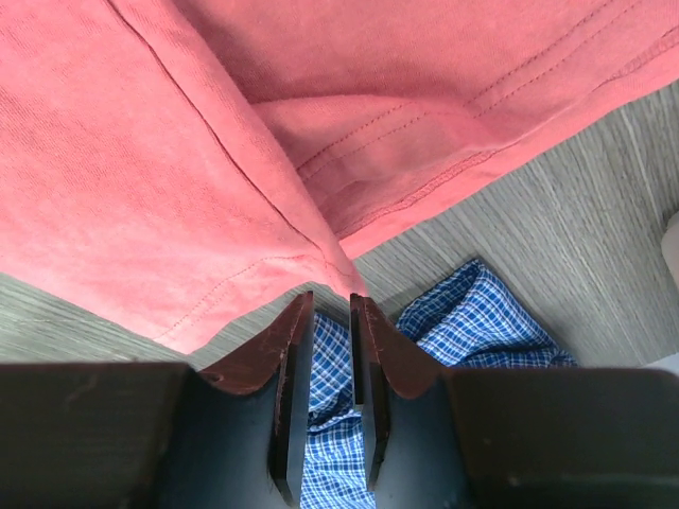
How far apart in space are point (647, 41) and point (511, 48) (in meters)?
0.048

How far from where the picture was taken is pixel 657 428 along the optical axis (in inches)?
1.23

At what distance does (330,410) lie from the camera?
0.734 feet

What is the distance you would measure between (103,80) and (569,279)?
0.230 m

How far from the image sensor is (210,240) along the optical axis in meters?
0.144

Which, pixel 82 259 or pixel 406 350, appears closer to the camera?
pixel 406 350

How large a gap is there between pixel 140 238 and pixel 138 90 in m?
0.049

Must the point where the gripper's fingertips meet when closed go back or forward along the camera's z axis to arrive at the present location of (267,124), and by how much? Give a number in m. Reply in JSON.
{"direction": "back", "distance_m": 0.023}

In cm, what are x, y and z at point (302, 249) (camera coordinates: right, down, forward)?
(-1.4, -0.2, 15.4)

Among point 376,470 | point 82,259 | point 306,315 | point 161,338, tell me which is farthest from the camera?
point 161,338

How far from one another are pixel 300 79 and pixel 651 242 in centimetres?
19.8

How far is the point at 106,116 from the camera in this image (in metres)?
0.119

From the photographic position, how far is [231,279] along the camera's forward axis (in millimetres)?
177

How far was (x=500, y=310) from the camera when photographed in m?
0.214

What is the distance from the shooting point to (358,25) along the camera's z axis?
123 mm

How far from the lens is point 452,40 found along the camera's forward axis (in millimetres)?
129

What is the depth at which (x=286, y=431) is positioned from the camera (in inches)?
3.06

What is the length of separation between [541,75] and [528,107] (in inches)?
0.41

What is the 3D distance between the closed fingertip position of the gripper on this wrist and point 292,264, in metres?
0.030

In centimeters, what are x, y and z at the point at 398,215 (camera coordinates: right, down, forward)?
(2.4, -1.6, 17.4)

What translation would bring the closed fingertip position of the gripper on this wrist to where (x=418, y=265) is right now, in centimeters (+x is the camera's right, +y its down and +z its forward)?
(4.1, -1.2, 5.4)

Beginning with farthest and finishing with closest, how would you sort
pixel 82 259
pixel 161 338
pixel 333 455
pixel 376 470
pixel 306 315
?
pixel 333 455 > pixel 161 338 > pixel 82 259 > pixel 306 315 > pixel 376 470

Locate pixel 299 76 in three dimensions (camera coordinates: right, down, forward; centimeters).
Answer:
(-1.3, -5.6, 13.1)

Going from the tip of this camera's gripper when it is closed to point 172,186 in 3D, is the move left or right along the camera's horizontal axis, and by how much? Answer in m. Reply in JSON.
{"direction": "left", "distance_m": 0.050}

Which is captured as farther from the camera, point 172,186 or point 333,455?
point 333,455

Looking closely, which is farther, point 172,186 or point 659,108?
point 659,108

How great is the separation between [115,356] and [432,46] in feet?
0.715
